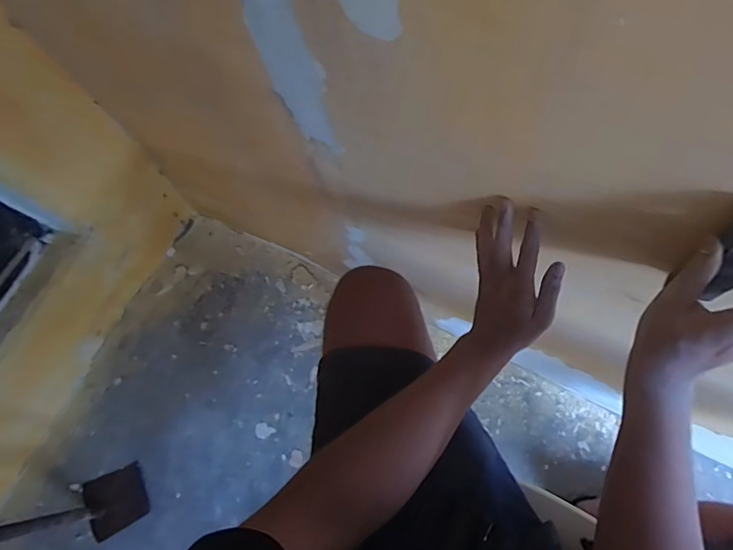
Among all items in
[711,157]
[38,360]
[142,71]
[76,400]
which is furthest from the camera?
[76,400]

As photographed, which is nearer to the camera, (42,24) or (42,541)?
(42,24)

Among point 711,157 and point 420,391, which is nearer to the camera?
point 711,157

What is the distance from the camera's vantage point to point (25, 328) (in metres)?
0.99

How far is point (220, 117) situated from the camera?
0.90m

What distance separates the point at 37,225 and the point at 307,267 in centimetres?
52.3

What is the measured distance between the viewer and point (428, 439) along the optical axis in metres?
0.48

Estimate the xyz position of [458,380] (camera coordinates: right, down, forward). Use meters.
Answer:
(0.097, 0.109, 0.503)

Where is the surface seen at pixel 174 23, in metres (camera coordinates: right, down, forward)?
(-0.289, -0.382, 0.807)

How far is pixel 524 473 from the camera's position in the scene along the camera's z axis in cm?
102.8

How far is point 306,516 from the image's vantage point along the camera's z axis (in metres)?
0.42

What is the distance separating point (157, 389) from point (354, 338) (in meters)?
0.73

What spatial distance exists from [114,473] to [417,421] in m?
0.90

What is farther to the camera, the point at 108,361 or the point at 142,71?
the point at 108,361

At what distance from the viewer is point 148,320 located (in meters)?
1.24

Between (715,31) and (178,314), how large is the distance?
1.19 metres

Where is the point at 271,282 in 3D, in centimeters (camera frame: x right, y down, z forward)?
(-22.0, 2.1, 120.9)

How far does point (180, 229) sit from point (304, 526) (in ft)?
3.24

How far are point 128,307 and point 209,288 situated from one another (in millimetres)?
188

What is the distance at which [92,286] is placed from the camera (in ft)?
3.48

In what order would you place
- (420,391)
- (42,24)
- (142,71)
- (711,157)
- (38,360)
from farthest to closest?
(38,360) → (142,71) → (42,24) → (420,391) → (711,157)

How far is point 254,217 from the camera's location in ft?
3.66

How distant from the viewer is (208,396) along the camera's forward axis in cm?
116.0
